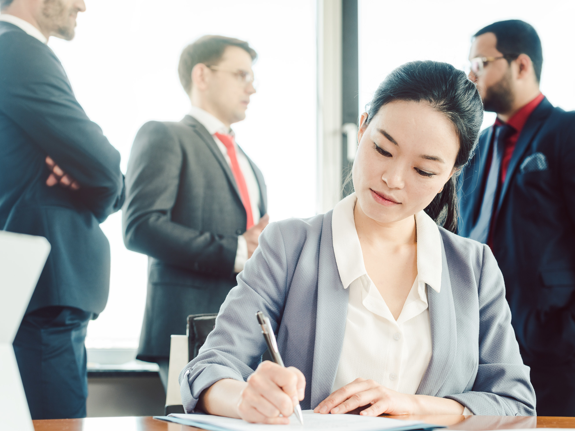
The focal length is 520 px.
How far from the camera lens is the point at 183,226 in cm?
209

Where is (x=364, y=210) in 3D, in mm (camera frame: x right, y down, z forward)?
(170, -11, 1146)

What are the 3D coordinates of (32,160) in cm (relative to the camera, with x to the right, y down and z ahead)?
(-90, -19, 181)

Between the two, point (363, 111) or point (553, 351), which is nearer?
point (363, 111)

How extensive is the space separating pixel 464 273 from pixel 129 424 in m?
0.76

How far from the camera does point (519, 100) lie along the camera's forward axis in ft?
7.52

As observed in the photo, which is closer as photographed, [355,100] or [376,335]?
[376,335]

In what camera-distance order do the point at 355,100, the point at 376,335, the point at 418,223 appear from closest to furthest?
the point at 376,335, the point at 418,223, the point at 355,100

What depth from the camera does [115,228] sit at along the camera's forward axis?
2.10 metres

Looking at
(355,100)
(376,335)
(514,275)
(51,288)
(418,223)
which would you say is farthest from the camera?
(355,100)

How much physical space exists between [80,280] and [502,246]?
167 cm

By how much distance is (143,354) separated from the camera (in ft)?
6.70

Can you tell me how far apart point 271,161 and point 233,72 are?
1.47ft

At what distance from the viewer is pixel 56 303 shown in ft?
5.74

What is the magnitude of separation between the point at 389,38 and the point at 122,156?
155 cm

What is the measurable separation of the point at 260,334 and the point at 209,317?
237 mm

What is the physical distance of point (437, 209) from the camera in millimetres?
1403

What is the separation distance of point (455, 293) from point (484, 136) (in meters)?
1.53

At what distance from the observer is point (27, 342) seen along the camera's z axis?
1736 mm

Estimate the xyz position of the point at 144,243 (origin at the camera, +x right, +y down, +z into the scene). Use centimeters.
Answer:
(-57, 11, 204)

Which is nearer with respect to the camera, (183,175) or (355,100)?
(183,175)

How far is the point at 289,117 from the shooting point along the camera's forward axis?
256 cm

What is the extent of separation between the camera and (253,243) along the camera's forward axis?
2133mm
